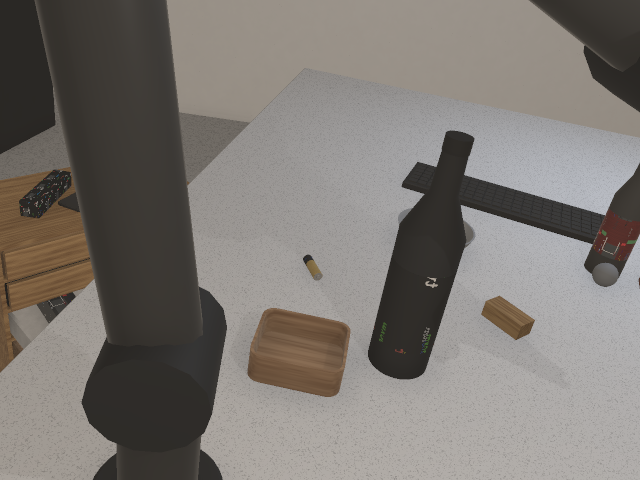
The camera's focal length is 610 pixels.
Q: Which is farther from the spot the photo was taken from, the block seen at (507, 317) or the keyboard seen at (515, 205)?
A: the keyboard
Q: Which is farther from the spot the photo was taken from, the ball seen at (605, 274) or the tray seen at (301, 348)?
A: the ball
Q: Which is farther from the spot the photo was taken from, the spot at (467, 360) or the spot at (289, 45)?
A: the spot at (289, 45)
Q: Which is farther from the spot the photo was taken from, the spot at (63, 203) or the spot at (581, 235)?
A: the spot at (63, 203)
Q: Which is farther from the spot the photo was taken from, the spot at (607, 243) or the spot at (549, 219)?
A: the spot at (549, 219)
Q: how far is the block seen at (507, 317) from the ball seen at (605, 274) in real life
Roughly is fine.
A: 0.25 metres
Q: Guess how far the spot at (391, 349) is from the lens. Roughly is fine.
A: 0.73 metres
